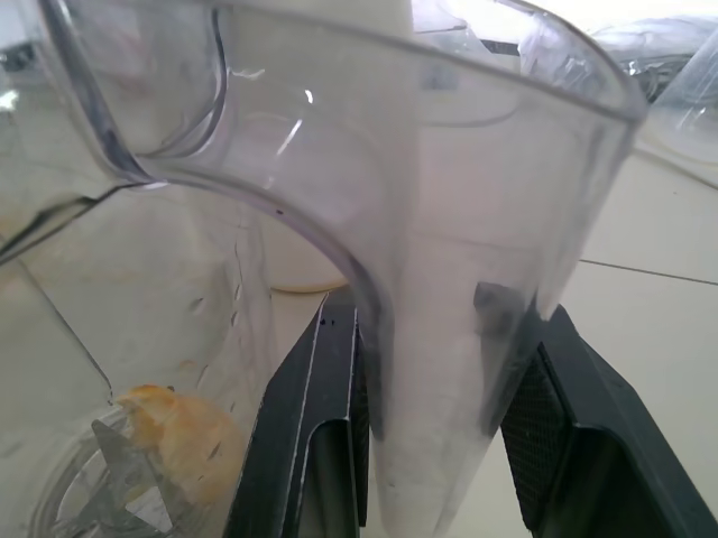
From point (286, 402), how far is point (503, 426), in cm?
4.2 cm.
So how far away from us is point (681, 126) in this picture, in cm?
37.6 cm.
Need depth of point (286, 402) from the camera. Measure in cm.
6.1 cm.
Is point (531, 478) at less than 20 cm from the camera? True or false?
True.
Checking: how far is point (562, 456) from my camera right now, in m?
0.061 m.
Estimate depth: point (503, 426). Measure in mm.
80 mm.
